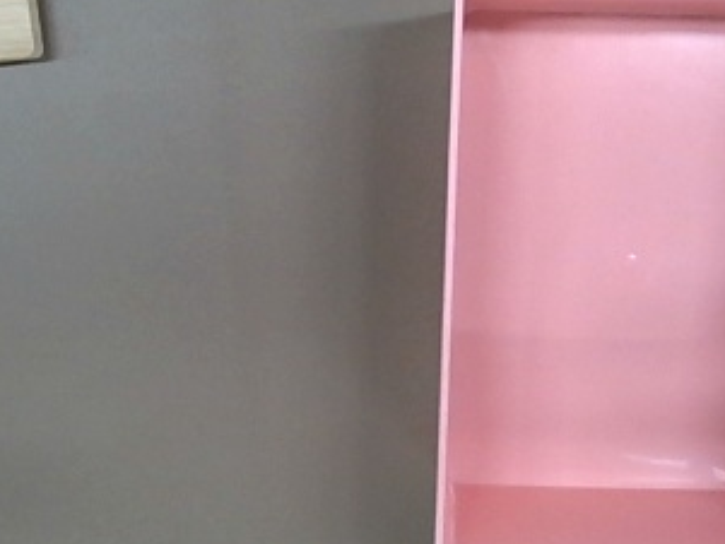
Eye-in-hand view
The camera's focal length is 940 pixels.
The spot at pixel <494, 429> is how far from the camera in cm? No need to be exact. 60 cm
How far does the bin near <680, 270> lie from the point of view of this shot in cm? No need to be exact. 58 cm
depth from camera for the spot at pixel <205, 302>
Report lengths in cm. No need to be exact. 59 cm
